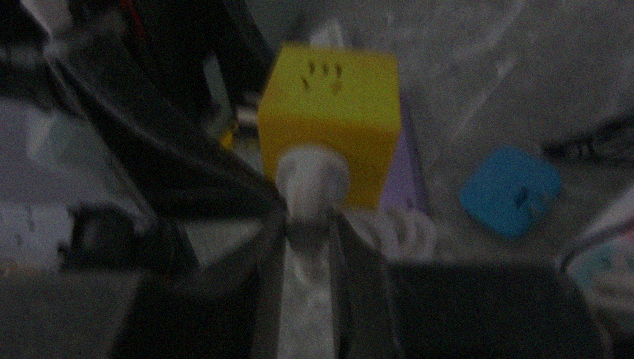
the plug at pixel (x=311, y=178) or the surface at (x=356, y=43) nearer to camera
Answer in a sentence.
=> The plug at pixel (x=311, y=178) is closest.
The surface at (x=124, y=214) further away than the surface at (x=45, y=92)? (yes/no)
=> yes
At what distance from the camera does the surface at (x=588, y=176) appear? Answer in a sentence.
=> It's about 0.242m away.
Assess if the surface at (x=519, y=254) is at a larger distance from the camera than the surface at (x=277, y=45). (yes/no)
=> no
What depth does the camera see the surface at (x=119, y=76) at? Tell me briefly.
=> Somewhere near 0.117m.
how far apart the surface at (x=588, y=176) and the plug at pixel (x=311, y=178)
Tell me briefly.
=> About 0.234m, straight-line.
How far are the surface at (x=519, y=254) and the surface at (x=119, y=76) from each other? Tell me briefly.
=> Roughly 0.280m.
